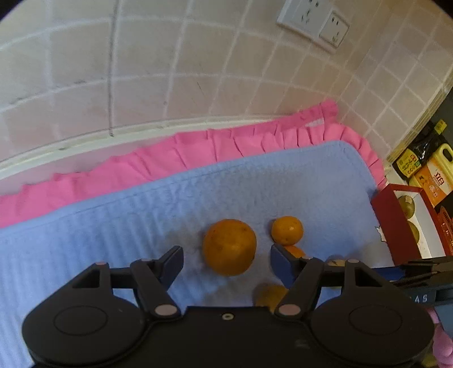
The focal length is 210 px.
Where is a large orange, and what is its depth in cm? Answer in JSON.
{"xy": [229, 247], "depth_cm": 17.8}
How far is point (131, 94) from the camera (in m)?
0.211
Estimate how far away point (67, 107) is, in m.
0.170
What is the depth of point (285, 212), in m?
0.280
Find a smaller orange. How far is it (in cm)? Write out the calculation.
Position in the image: (287, 231)
Edges: (270, 230), (303, 230)
Size in the image = 303 - 270 = 33 px
Physical size ≈ 3.9 cm
Depth = focal length · physical size / size in the image = 210 · 3.9 / 33 = 24.8 cm
